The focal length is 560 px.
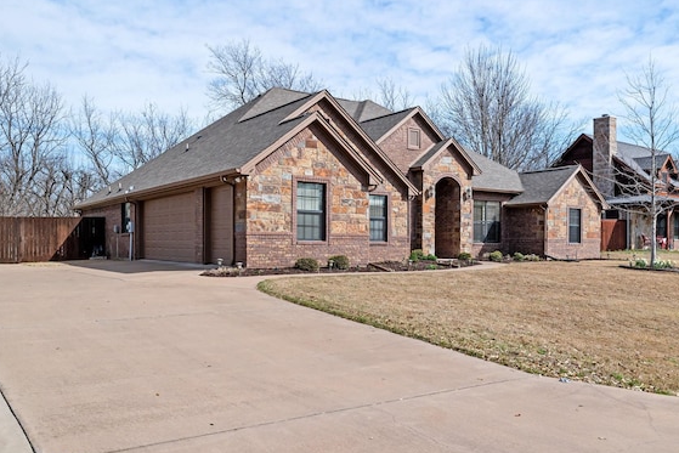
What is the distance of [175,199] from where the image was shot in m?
19.3

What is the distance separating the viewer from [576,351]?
748 cm

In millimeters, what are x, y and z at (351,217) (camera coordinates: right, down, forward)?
(375, -265, 17480)

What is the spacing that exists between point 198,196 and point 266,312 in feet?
30.6

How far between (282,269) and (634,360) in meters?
9.98

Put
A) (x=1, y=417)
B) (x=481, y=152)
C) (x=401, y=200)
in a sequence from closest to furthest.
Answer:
1. (x=1, y=417)
2. (x=401, y=200)
3. (x=481, y=152)

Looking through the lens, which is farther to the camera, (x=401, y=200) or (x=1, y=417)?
(x=401, y=200)

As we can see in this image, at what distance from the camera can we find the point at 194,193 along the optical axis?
17.7 metres

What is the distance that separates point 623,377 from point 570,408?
176cm

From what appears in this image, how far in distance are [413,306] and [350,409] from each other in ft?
18.4

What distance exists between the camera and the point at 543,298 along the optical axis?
489 inches

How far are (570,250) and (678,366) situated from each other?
19369mm

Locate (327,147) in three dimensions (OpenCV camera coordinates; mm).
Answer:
(-372, -2378, 16834)

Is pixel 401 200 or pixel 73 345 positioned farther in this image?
pixel 401 200

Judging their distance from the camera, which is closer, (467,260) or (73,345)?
(73,345)

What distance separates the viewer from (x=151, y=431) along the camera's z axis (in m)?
4.02

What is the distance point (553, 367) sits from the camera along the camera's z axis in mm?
6533

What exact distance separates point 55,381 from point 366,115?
2321 cm

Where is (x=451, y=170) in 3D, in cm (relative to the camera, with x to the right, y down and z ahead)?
(455, -228, 2291)

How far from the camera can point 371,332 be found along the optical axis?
7.92 meters

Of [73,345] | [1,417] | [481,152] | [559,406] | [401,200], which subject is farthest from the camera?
[481,152]

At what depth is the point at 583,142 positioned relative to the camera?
37370 millimetres

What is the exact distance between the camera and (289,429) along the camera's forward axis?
13.8 feet
